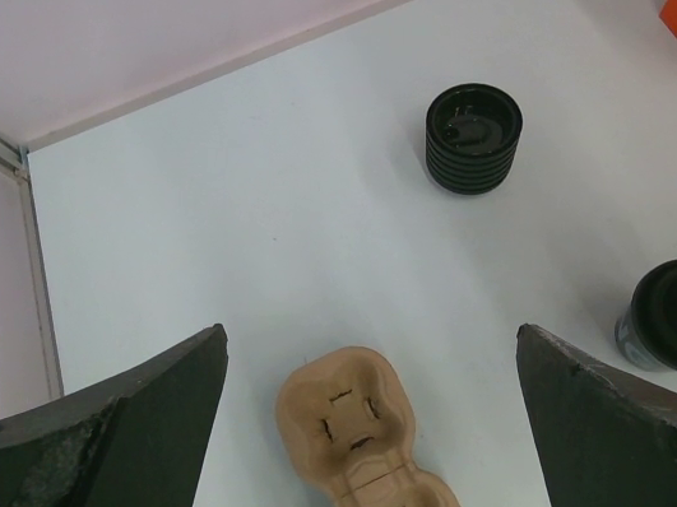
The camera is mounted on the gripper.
Operator: Based on this wrist cam shot, is the brown pulp tray @ (x=347, y=423) left of where the TCP is now?
[A] Yes
[B] No
Robot: A
Operator: Project the fingertip-to-brown pulp tray @ (x=347, y=423) vector onto the approach axis: how long is it?
[A] 0.097 m
[B] 0.034 m
[C] 0.058 m
Robot: A
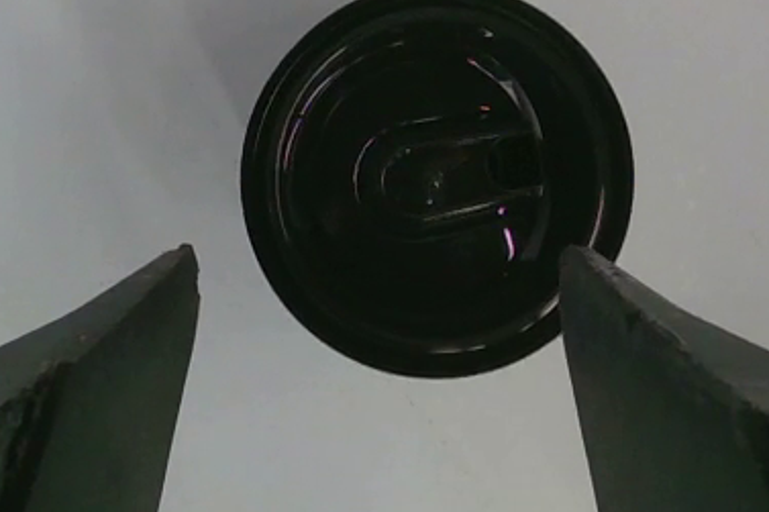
Operator: Based on this wrist cam shot, is the black lid @ (x=439, y=141) left of where the TCP is now?
[A] No
[B] Yes
Robot: A
Operator: Project the fingertip-to-black lid @ (x=439, y=141) vector onto the approach axis: how long is it?
[A] 0.053 m
[B] 0.029 m
[C] 0.097 m
[D] 0.178 m
Robot: A
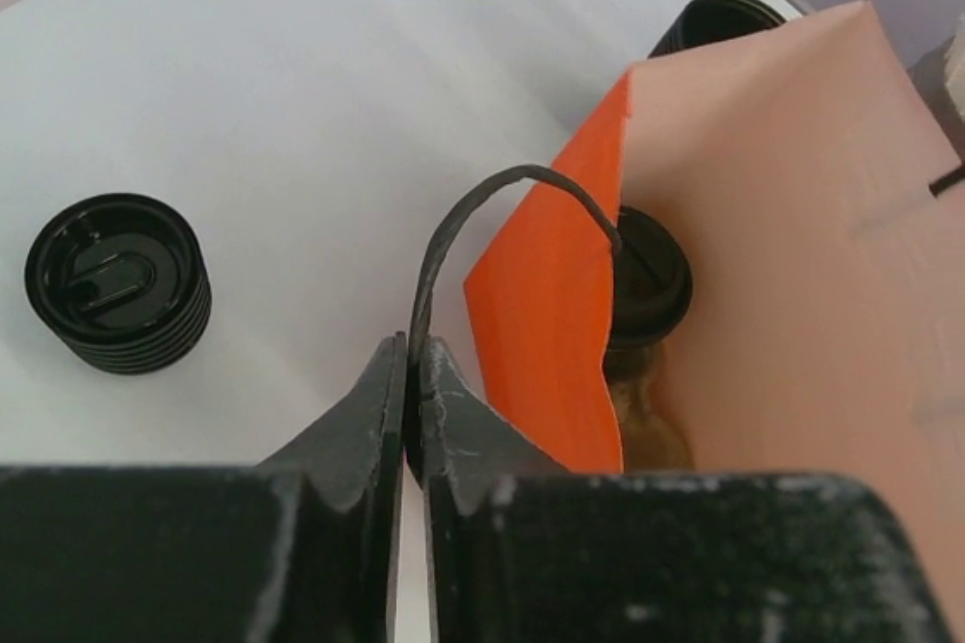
Operator: Based on this wrist cam shot, is the black cup @ (x=721, y=16) left of where the TCP is now?
[A] No
[B] Yes
Robot: A
Operator: Project the fingertip-to-black cup @ (x=721, y=16) vector onto the approach axis: how long is it?
[A] 0.153 m
[B] 0.326 m
Robot: B
